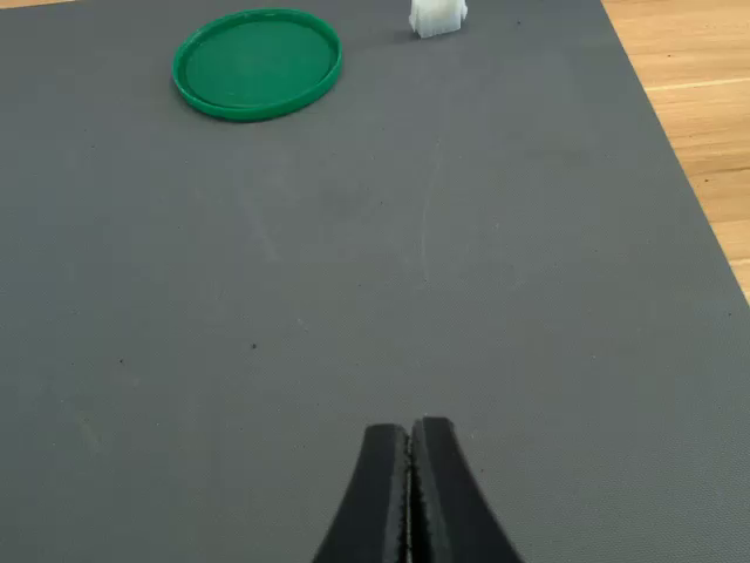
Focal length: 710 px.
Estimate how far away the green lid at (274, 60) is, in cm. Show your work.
Real span ~ 8.6 cm
Endpoints: (175, 81), (339, 48)
Span in pixels = sqrt((339 - 175)**2 + (81 - 48)**2) = 167 px
Depth = focal length * real span / span in pixels = 710 * 8.6 / 167 = 36.6 cm
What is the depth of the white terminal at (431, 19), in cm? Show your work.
Real span ~ 2.8 cm
Endpoints: (409, 19), (462, 19)
Span in pixels = 462 - 409 = 53 px
Depth = focal length * real span / span in pixels = 710 * 2.8 / 53 = 37.5 cm
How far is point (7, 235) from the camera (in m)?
0.31
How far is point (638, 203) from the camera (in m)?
0.30
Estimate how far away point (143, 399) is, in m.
0.26
